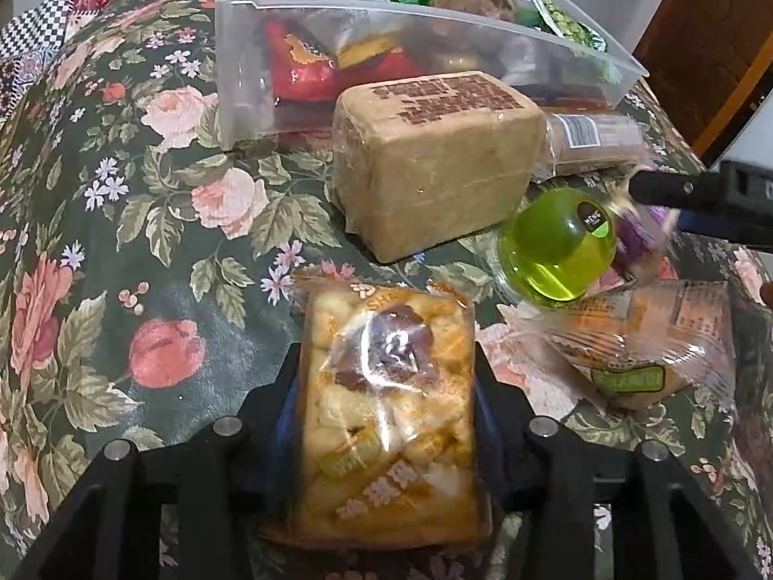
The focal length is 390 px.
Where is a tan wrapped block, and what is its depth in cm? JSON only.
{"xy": [432, 162], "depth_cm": 12.1}
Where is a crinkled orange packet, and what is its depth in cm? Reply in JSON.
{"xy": [637, 351], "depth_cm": 10.5}
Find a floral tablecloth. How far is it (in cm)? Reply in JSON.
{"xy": [73, 237], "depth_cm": 12.3}
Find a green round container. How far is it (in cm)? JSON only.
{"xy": [556, 250], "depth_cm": 14.2}
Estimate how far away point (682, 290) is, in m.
0.105
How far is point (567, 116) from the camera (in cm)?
18.0
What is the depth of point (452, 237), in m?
0.157
